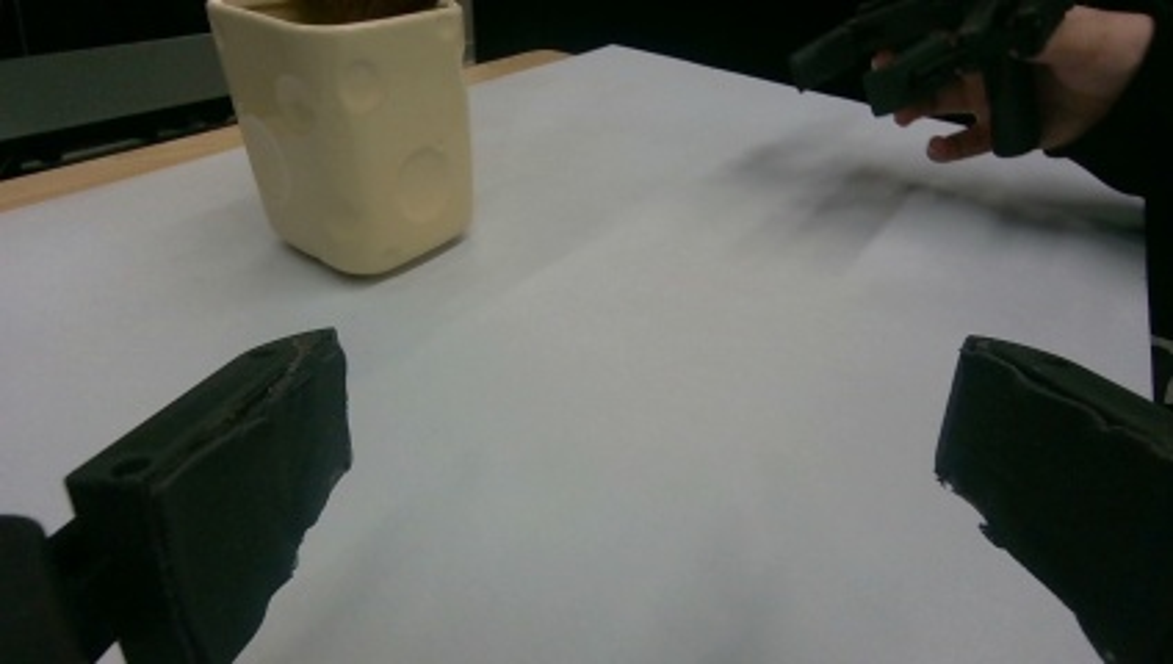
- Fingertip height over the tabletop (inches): 3.7
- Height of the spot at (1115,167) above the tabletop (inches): 1.5
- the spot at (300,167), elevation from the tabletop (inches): 2.2
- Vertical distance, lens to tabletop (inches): 6.4
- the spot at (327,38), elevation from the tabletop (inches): 4.2
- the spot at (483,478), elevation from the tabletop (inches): 0.0
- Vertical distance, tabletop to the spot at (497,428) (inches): 0.0
